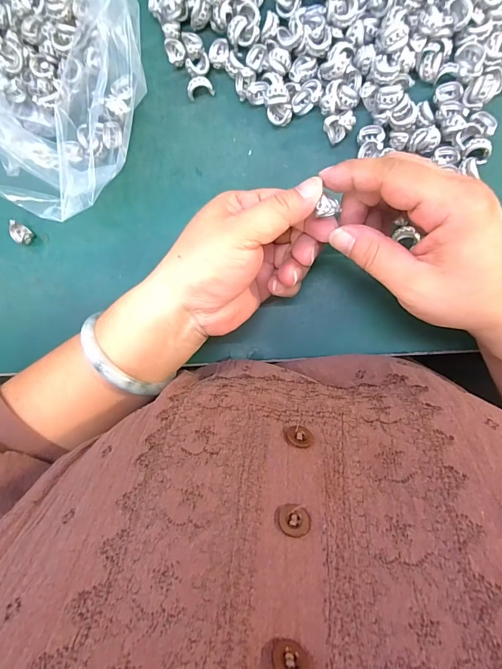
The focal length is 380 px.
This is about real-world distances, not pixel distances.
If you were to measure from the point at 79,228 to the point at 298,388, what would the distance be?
0.715 ft

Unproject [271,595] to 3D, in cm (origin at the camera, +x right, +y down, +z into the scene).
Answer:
(0.7, 9.4, 13.5)

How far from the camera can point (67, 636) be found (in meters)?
0.125

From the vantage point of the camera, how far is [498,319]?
0.192 metres

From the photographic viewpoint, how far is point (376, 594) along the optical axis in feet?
0.443

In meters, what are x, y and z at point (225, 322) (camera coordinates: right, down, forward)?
(-0.015, -0.007, 0.229)

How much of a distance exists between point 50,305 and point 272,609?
0.908ft

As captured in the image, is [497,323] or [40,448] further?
[40,448]

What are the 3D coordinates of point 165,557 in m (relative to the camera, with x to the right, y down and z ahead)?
(-0.032, 0.084, 0.140)

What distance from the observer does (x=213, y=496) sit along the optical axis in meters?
0.156

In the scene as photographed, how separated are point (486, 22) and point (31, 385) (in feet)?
1.221

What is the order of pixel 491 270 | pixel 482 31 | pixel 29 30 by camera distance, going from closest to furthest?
pixel 491 270 < pixel 482 31 < pixel 29 30

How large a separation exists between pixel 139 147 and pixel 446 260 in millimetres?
238

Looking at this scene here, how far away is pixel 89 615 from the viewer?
130mm

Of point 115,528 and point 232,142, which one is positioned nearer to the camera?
point 115,528

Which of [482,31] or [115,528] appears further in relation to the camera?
[482,31]

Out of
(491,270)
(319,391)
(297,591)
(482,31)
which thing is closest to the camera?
(297,591)

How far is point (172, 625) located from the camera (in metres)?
0.126

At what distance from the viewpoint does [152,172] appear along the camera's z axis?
29.2cm

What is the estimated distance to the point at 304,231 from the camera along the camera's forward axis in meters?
0.230

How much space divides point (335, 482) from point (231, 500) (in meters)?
0.046

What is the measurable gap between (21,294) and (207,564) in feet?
0.896

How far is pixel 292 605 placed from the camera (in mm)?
134
